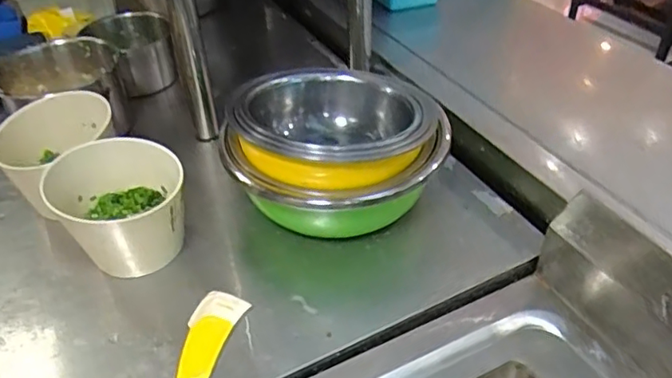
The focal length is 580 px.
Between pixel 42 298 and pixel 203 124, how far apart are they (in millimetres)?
323

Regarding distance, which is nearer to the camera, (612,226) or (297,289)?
(612,226)

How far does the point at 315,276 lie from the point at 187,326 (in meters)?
0.148

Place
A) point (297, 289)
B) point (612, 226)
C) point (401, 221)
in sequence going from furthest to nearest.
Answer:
point (401, 221) → point (297, 289) → point (612, 226)

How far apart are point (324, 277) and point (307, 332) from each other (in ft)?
0.237

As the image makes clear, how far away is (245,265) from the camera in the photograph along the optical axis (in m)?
0.676

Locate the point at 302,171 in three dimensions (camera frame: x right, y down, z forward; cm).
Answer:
(-3.6, -1.9, 62.4)

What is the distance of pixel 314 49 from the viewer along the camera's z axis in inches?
40.28

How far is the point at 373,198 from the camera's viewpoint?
611 mm

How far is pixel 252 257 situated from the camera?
0.687 metres

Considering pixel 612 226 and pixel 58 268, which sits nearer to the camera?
pixel 612 226

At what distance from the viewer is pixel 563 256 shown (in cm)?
63.1

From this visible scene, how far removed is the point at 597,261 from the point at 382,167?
240 millimetres

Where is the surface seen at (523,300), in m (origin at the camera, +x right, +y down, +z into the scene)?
(0.207, 0.123, 0.639)

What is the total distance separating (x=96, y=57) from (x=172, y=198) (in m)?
0.401

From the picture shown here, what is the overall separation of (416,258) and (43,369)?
405mm

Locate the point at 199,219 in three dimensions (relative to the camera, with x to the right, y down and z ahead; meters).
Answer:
(-0.170, 0.038, 0.725)

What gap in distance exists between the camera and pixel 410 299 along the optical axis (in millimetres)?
626

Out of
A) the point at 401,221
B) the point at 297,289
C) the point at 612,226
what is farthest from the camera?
the point at 401,221

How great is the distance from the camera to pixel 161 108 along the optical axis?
0.955 metres

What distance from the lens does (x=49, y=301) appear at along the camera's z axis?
2.088ft

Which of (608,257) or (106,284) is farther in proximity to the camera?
(106,284)

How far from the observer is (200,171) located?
80.9 cm
